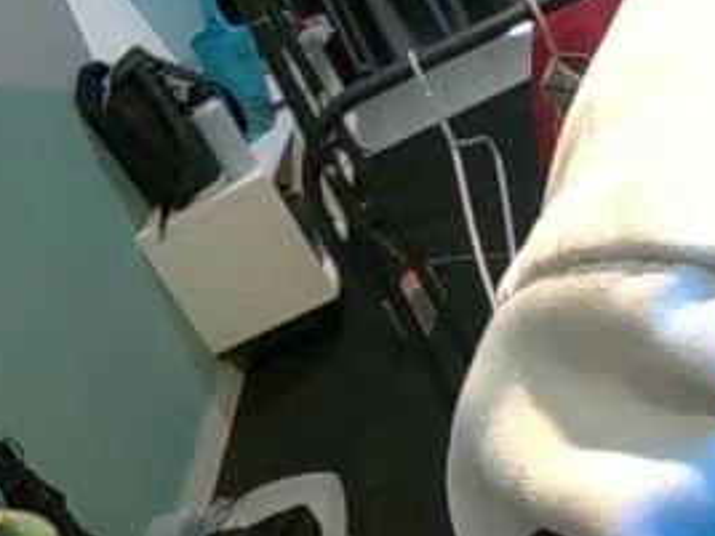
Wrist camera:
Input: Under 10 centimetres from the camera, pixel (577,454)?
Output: yes
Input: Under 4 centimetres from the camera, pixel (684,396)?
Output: no
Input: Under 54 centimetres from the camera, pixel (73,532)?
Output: no
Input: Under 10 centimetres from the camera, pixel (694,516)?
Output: yes
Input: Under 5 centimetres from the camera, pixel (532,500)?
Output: no
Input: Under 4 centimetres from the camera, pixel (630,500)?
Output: no
